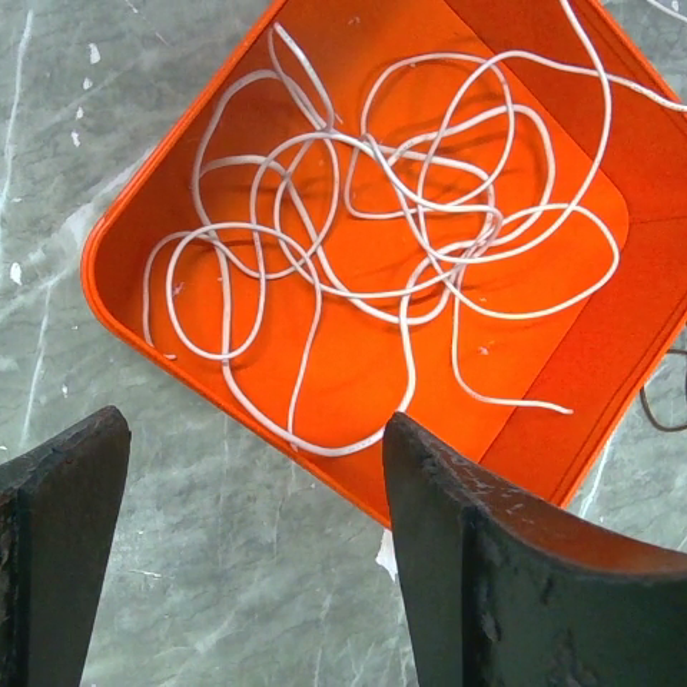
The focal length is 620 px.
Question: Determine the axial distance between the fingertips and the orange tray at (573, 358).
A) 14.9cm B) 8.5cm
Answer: B

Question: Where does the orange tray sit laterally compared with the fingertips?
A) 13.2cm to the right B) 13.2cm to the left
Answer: A

